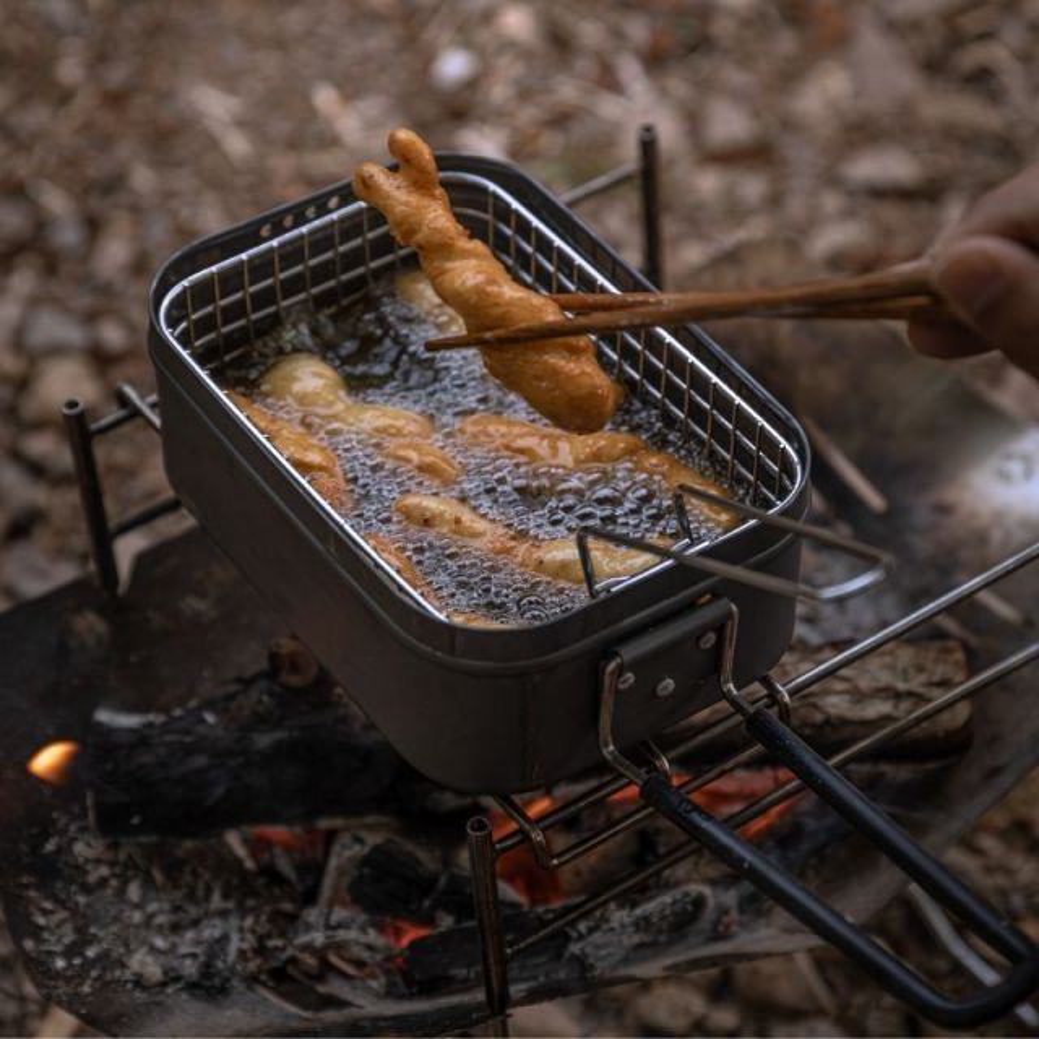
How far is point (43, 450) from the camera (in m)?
3.119
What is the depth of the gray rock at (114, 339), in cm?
331.7
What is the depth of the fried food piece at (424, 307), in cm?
210.0
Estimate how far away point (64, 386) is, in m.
3.213
